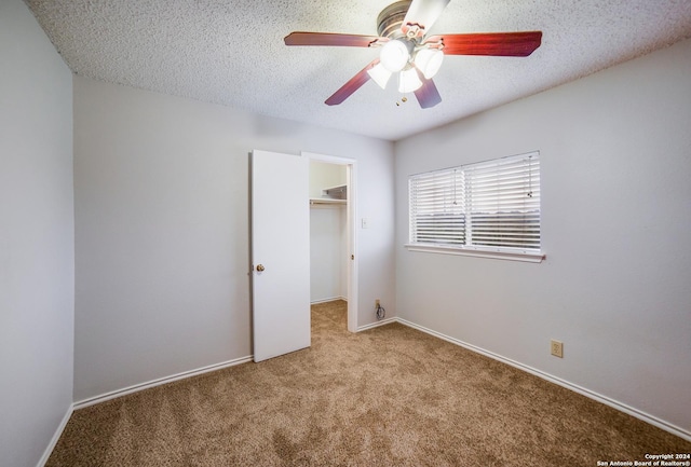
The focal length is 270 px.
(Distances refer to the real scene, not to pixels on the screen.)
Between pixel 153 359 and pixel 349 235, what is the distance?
2.21 meters

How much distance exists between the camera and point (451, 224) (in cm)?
305

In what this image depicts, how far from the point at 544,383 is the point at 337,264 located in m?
3.28

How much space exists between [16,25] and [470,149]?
3.22 m

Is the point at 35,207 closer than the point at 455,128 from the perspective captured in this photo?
Yes

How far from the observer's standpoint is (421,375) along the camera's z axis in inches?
92.2

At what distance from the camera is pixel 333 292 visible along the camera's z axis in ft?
16.0

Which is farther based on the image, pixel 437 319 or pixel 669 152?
pixel 437 319

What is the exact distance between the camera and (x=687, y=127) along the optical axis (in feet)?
5.39

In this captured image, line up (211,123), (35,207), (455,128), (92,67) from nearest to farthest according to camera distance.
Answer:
(35,207) < (92,67) < (211,123) < (455,128)

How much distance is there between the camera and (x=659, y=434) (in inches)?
65.7

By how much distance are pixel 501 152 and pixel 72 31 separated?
3202 millimetres

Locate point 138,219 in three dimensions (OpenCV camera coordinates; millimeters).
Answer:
(-1644, -112, 2162)

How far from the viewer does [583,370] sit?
2066mm

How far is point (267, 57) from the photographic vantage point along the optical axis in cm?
180

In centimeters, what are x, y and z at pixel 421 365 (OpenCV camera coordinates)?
(70, 122, 252)

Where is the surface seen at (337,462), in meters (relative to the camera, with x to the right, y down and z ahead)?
(-0.04, 1.25, 1.49)

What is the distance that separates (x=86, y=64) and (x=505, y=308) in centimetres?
380

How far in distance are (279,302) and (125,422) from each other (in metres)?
1.34

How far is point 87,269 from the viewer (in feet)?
6.57

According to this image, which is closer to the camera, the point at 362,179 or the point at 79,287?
the point at 79,287

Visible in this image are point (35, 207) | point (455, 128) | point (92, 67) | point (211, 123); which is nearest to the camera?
point (35, 207)

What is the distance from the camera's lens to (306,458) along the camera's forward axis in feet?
4.96
